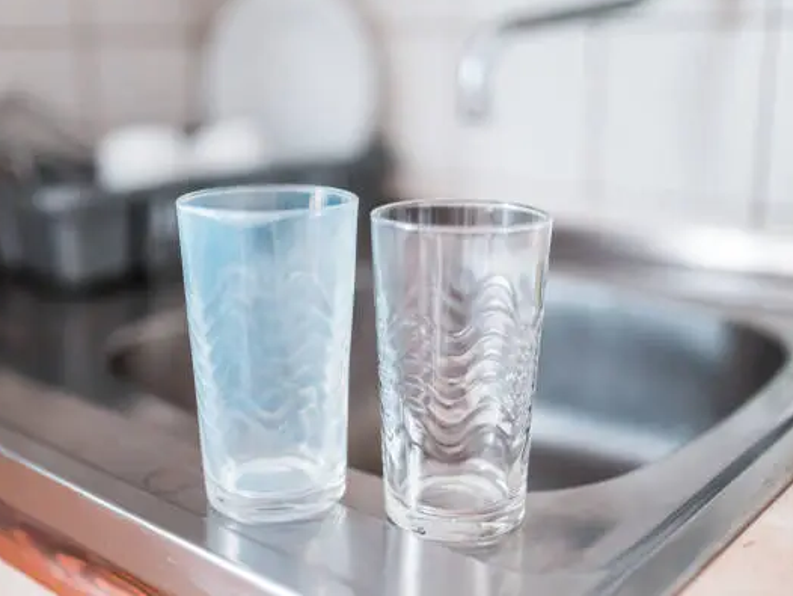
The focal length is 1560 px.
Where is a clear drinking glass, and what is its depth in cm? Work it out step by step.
Pixel: (459, 361)
Edges: (456, 542), (462, 201)
Apparent size = √((462 - 456)² + (542 - 201)²) = 341 px
Actual size ≈ 12.5 cm
Distance = focal length · actual size / apparent size = 1560 · 12.5 / 341 = 57.2 cm
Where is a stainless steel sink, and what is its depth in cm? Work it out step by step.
Pixel: (581, 379)
Edges: (115, 370), (766, 379)
Apparent size = √((766 - 115)² + (379 - 370)²) = 651 px
Actual size ≈ 33.7 cm
Distance = focal length · actual size / apparent size = 1560 · 33.7 / 651 = 80.8 cm
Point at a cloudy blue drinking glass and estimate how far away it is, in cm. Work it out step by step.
Pixel: (270, 343)
Edges: (267, 186), (276, 521)
Apparent size = √((276 - 267)² + (521 - 186)²) = 335 px
Actual size ≈ 12.5 cm
Distance = focal length · actual size / apparent size = 1560 · 12.5 / 335 = 58.2 cm
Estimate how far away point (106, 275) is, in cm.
84.8
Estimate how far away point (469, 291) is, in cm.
56.9
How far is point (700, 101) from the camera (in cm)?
86.2
